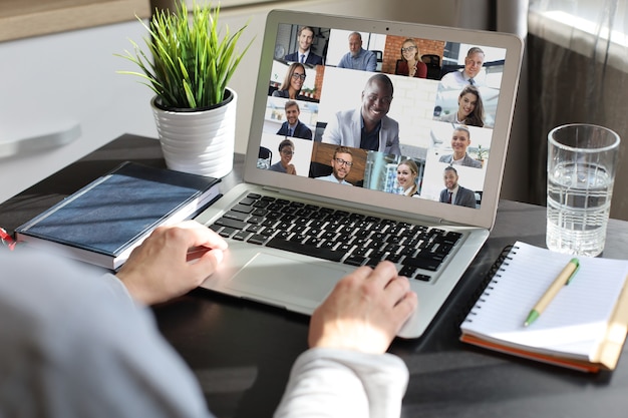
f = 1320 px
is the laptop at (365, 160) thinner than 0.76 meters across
yes
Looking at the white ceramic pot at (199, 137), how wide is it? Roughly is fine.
0.1 meters
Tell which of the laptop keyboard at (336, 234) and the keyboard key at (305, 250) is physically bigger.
the laptop keyboard
